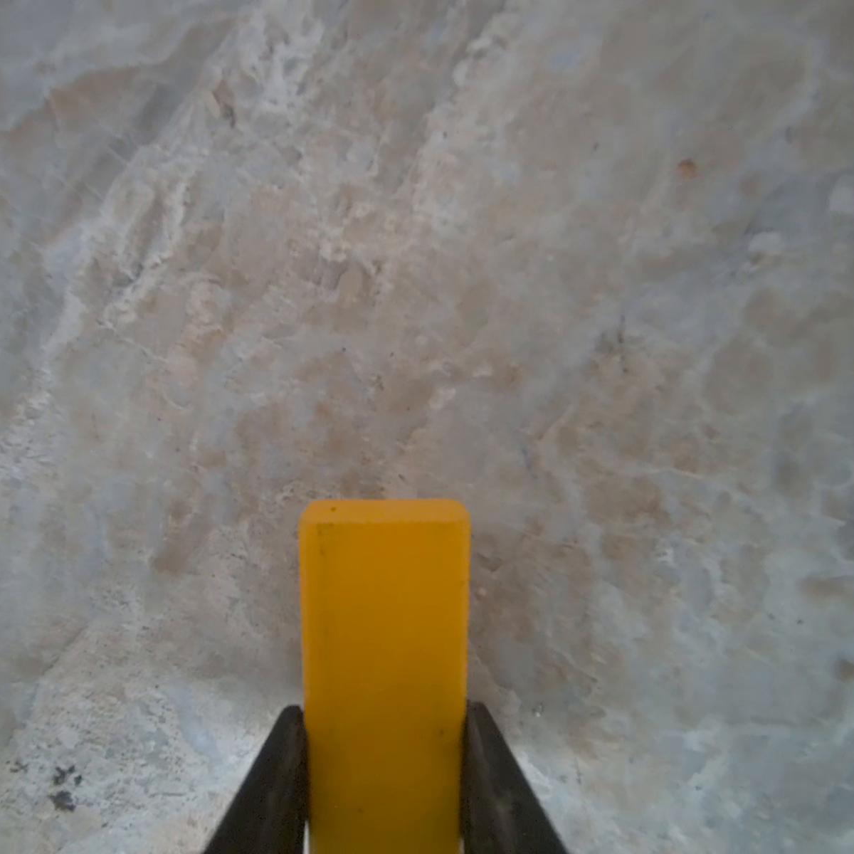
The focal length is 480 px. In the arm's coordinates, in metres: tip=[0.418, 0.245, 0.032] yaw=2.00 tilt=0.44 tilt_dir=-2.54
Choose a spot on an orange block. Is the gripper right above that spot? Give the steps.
Orange block: pixel (383, 605)
Spot straight below the gripper: (379, 726)
Error right in the picture ≈ 0.001 m
Error up in the picture ≈ 0.027 m
Picture right, in the arm's axes = (cos(yaw), sin(yaw)) = (cos(2.00), sin(2.00)) = (-0.416, 0.909)
Picture up, in the arm's axes = (-sin(yaw), cos(yaw)) = (-0.909, -0.416)
Move = error right * picture right + error up * picture up = 0.001 * (-0.416, 0.909) + 0.027 * (-0.909, -0.416) = (-0.025, -0.010) m
New position = tip + move = (0.418, 0.245) + (-0.025, -0.010) = (0.393, 0.235) m
Distance to move = sqrt((-0.025)^2 + (-0.010)^2) = 0.027 m
Lined up (within 0.02 m)? 0.027 >= 0.02, so no
